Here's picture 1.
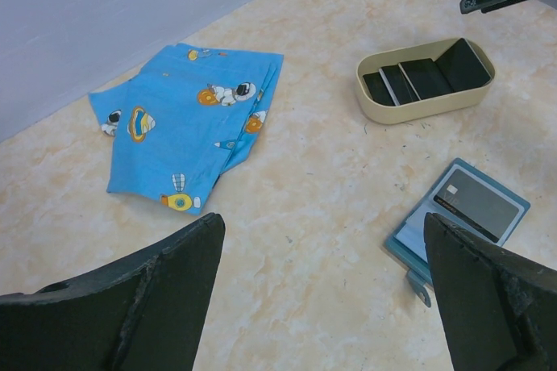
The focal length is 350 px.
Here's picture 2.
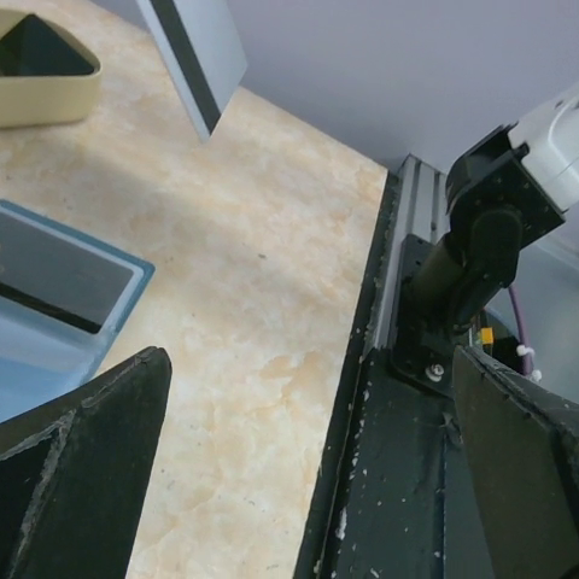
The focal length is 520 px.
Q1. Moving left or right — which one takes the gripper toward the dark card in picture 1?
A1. right

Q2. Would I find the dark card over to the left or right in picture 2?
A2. left

